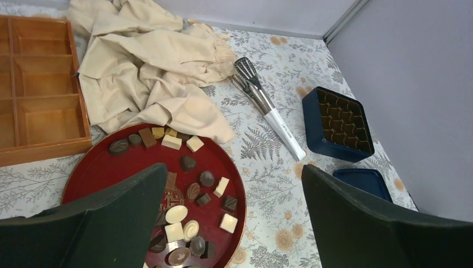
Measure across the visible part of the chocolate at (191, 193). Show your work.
Actual size: about 3.3 cm
Edges: (187, 199), (198, 184)
Size in the image = sqrt((198 - 187)^2 + (199 - 184)^2) = 19 px
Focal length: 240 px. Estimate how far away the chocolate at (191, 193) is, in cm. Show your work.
Depth = focal length * actual size / size in the image = 240 * 3.3 / 19 = 41.7 cm
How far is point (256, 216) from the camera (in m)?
0.49
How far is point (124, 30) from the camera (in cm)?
47.1
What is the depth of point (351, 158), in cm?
65.4
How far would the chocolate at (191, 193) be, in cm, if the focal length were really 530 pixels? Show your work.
Depth = focal length * actual size / size in the image = 530 * 3.3 / 19 = 92.1 cm
